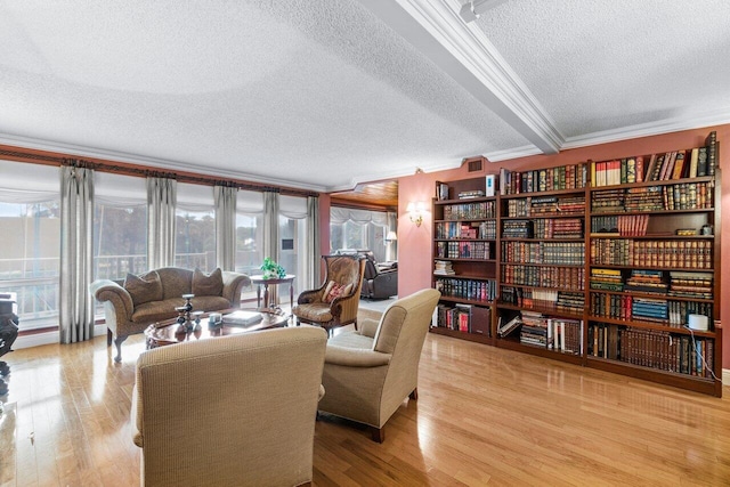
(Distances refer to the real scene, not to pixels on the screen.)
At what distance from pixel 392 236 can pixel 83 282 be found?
7.21m

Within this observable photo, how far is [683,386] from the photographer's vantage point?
9.91 feet

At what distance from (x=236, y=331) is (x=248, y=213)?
3508mm

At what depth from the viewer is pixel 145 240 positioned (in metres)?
5.00

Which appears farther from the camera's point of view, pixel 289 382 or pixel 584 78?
pixel 584 78

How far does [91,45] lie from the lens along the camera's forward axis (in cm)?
204

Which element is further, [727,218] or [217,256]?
[217,256]

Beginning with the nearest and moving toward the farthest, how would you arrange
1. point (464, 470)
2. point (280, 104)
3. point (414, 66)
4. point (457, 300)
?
point (464, 470), point (414, 66), point (280, 104), point (457, 300)

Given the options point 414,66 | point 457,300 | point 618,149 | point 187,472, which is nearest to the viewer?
point 187,472

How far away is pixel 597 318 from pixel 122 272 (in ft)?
20.4

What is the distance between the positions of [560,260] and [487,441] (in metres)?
2.40

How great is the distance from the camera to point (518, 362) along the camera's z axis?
3.66 meters

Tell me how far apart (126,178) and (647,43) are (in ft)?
19.1

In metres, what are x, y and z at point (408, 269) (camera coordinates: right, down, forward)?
(0.72, 0.43, 5.42)

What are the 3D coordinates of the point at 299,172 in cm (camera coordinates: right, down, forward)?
(-116, -125, 579)

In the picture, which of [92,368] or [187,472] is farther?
[92,368]

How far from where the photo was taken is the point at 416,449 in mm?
2088

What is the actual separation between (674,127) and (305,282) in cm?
604

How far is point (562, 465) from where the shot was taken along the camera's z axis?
1.96m

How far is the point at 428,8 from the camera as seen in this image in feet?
5.19

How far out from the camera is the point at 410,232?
5.40m

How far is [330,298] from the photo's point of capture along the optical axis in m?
4.48

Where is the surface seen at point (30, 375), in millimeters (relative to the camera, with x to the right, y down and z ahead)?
(-3249, 1284, 3191)
